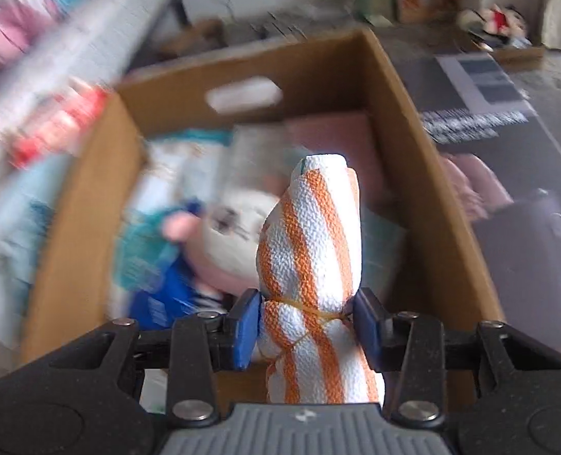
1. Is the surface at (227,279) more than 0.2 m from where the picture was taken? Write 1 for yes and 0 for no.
1
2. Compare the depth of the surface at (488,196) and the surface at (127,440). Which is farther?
The surface at (488,196).
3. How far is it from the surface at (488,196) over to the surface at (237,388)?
About 0.344 m.
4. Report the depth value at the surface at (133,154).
About 0.420 m.
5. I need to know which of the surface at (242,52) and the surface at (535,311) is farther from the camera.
The surface at (242,52).
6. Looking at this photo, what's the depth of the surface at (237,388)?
About 0.278 m.
